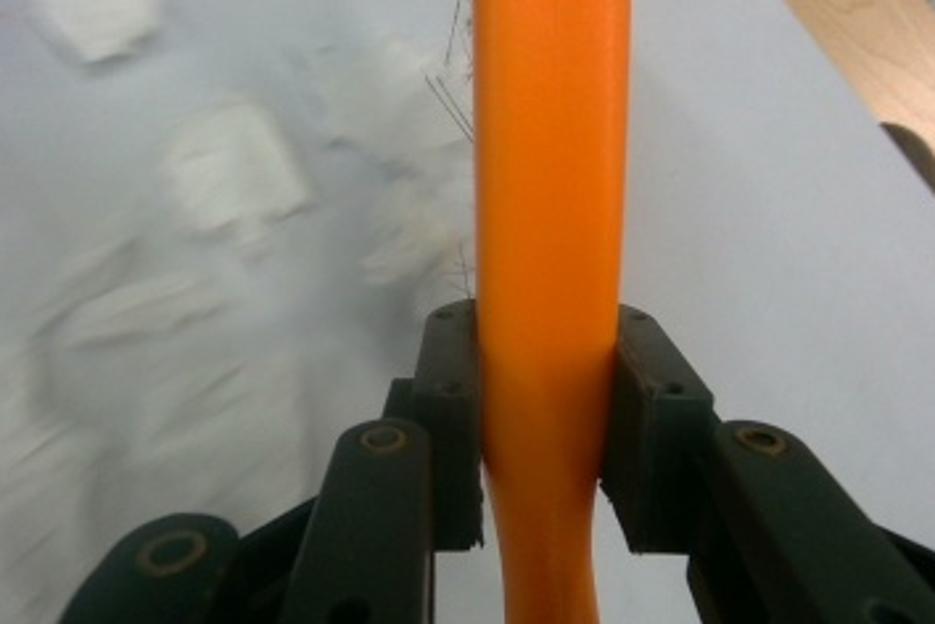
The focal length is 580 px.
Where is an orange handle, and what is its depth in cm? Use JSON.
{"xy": [550, 43], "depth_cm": 7.5}
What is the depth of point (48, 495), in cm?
16.7
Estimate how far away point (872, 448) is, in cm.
22.1
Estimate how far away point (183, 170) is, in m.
0.19
